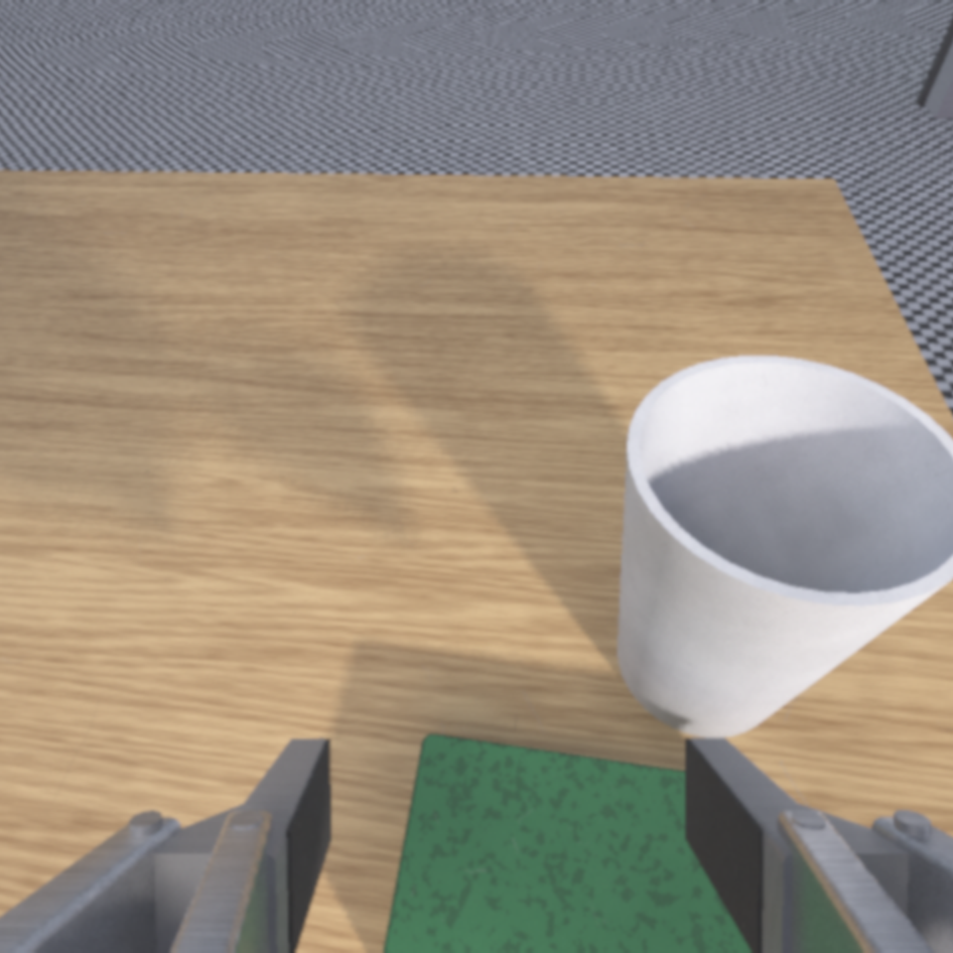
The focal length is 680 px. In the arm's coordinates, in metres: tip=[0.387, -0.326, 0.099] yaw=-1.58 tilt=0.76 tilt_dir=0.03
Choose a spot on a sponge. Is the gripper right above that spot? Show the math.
Sponge: pixel (548, 858)
Going straight down, the gripper lands at: (503, 856)
Error right in the image ≈ 0.012 m
Error up in the image ≈ -0.001 m
Image right, in the arm's axes = (cos(yaw), sin(yaw)) = (cos(-1.58), sin(-1.58)) = (-0.009, -1.000)
Image up, in the arm's axes = (-sin(yaw), cos(yaw)) = (1.000, -0.009)
Move = error right × image right + error up × image up = 0.012 × (-0.009, -1.000) + (-0.001) × (1.000, -0.009) = (-0.001, -0.012) m
New position = tip + move = (0.387, -0.326) + (-0.001, -0.012) = (0.386, -0.338) m
Length of the move = √((-0.001)² + (-0.012)²) = 0.012 m
Lined up (within 0.02 m)? 0.012 < 0.02, so yes
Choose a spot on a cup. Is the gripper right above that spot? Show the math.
Cup: pixel (783, 513)
Going straight down, the gripper lands at: (503, 856)
Error right in the image ≈ 0.094 m
Error up in the image ≈ 0.093 m
Image right, in the arm's axes = (cos(yaw), sin(yaw)) = (cos(-1.58), sin(-1.58)) = (-0.009, -1.000)
Image up, in the arm's axes = (-sin(yaw), cos(yaw)) = (1.000, -0.009)
Move = error right × image right + error up × image up = 0.094 × (-0.009, -1.000) + 0.093 × (1.000, -0.009) = (0.092, -0.095) m
New position = tip + move = (0.387, -0.326) + (0.092, -0.095) = (0.479, -0.421) m
Length of the move = √(0.092² + (-0.095)²) = 0.132 m
Lined up (within 0.02 m)? 0.132 ≥ 0.02, so no
